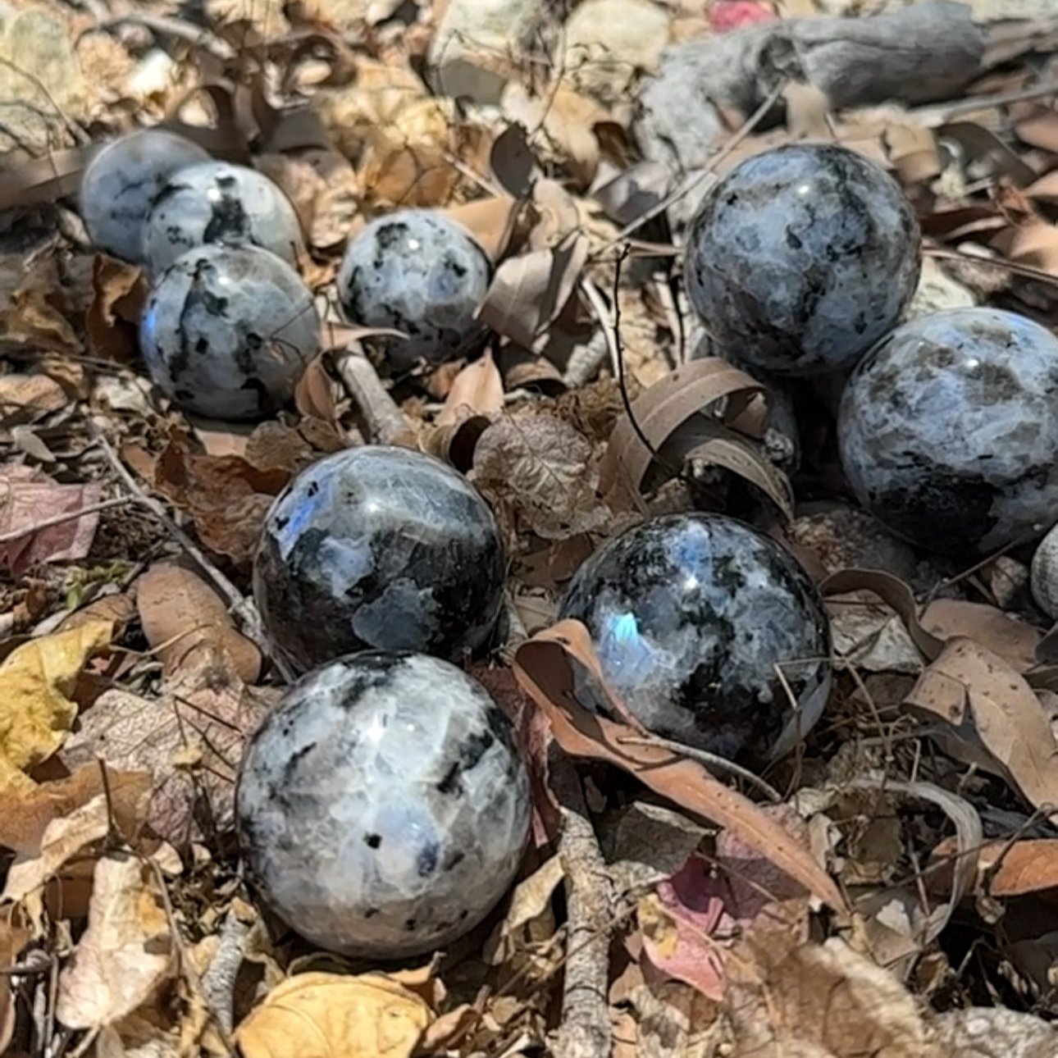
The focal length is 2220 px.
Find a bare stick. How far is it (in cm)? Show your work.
Location: (200, 560)
Edges: (92, 429), (293, 678)
Apparent span = √((293 - 92)² + (678 - 429)²) = 320 px
Actual span ≈ 7.4 cm
Distance from the camera = focal length · actual span / apparent span = 2220 · 7.4 / 320 = 51.3 cm
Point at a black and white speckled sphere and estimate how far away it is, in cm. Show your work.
Location: (384, 804)
Edges: (353, 955), (416, 654)
Apparent span = √((416 - 353)² + (955 - 654)²) = 308 px
Actual span ≈ 5.8 cm
Distance from the camera = focal length · actual span / apparent span = 2220 · 5.8 / 308 = 41.8 cm
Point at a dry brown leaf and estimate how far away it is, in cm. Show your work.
Location: (654, 767)
Edges: (517, 649), (845, 907)
Apparent span = √((845 - 517)² + (907 - 649)²) = 417 px
Actual span ≈ 8.3 cm
Distance from the camera = focal length · actual span / apparent span = 2220 · 8.3 / 417 = 44.2 cm
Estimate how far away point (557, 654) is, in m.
0.45
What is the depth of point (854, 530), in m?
0.54
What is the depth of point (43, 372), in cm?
59.2
